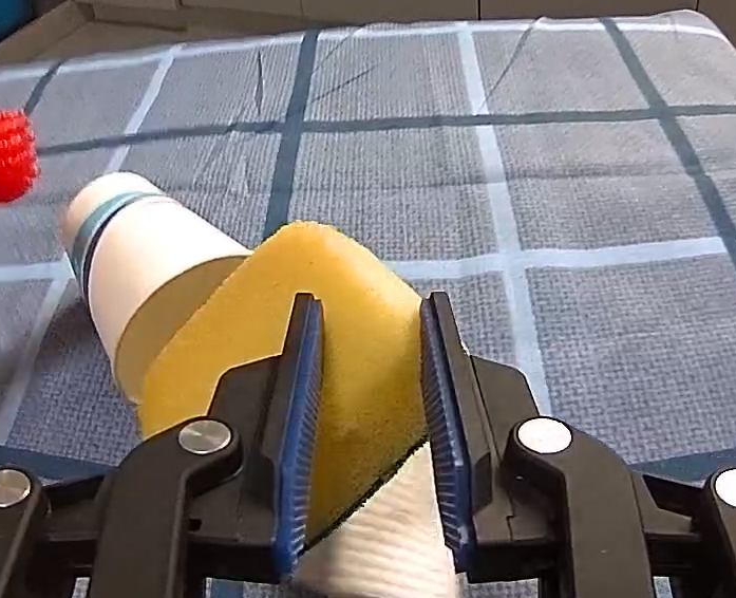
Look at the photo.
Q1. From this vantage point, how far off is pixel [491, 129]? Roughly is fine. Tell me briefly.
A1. 337mm.

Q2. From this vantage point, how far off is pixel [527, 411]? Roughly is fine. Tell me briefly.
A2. 91mm.

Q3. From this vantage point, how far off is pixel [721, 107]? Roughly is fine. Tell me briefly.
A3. 331mm.

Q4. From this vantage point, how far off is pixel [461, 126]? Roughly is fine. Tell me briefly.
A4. 343mm.

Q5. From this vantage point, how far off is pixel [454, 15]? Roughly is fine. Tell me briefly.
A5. 1213mm.

